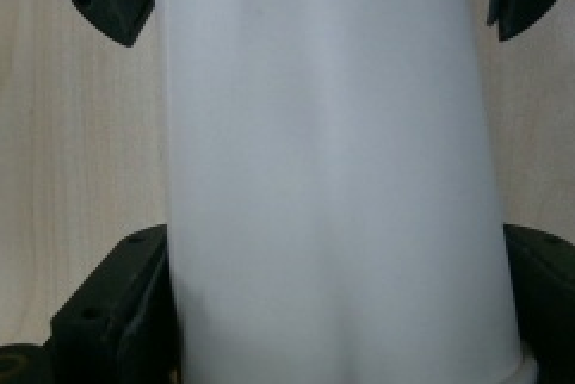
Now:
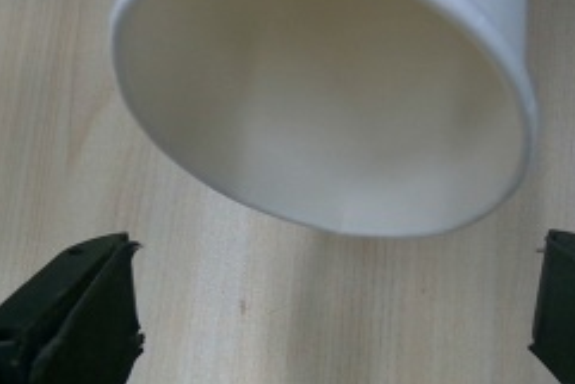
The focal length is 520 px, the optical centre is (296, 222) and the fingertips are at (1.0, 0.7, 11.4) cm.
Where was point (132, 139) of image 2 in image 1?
[32, 132]
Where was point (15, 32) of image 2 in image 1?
out of view
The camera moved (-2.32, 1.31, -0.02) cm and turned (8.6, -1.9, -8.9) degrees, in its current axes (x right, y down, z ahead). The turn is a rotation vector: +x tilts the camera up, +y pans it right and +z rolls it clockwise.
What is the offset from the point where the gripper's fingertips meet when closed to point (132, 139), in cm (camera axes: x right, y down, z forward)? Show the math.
In image 1: (32, 132)
Lens distortion: small
With the camera's turn undone = (32, 132) rotated by (-8.6, 1.9, 8.9) degrees = (69, 175)
Shift in x = 69 - 132 = -63 px
Pixels from centre = 69 - 296 = -227 px
Depth = (focal length · move right - pixels from centre · move ahead) / shift = (520 · (-2.32) - (-227) · (-0.02)) / (-63) = (-1206.4 - 4.54) / (-63) = -1210.94 / (-63) = 19.2 cm
Right of the camera = (x - centre x) · depth / focal length = (132 - 296) · 19.2 / 520 = -6.1 cm
Down from the camera = (y - centre y) · depth / focal length = (139 - 222) · 19.2 / 520 = -3.1 cm
Offset = (right, down, depth) - fingertips = (-6.1, -3.1, 19.2) - (1.0, 0.7, 11.4) = (-7.1, -3.8, 7.8) cm
Would closing now pinch that exact spot? no
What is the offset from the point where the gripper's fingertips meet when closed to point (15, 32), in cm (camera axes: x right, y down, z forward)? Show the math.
In image 1: out of view, so can't triangulate
Depth ≈ 20.2 cm
Right of the camera = (x - centre x) · depth / focal length = (15 - 296) · 20.2 / 520 = -10.9 cm
Down from the camera = (y - centre y) · depth / focal length = (32 - 222) · 20.2 / 520 = -7.4 cm
Offset = (right, down, depth) - fingertips = (-10.9, -7.4, 20.2) - (1.0, 0.7, 11.4) = (-11.9, -8.1, 8.8) cm
Would closing now pinch that exact spot? no
